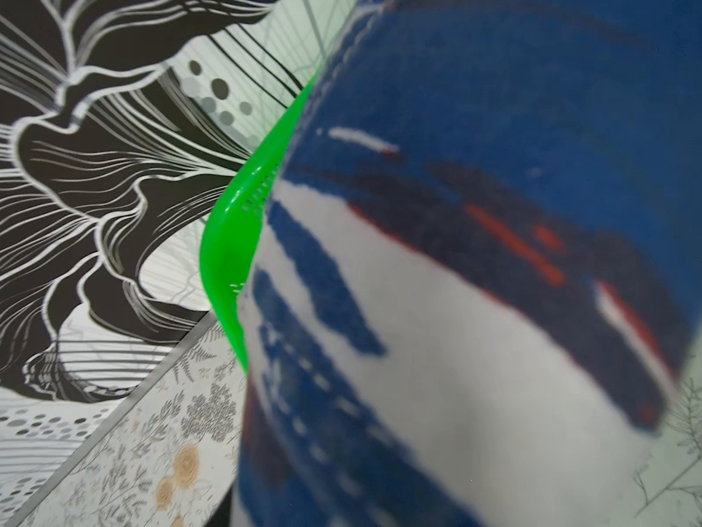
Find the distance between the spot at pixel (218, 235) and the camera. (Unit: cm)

approx. 27.3 cm

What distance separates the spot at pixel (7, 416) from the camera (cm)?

approx. 34.0 cm

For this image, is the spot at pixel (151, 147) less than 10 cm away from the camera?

no

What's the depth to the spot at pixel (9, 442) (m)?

approx. 0.367 m

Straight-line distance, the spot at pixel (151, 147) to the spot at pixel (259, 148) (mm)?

approx. 93 mm

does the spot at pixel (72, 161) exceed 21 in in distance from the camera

no

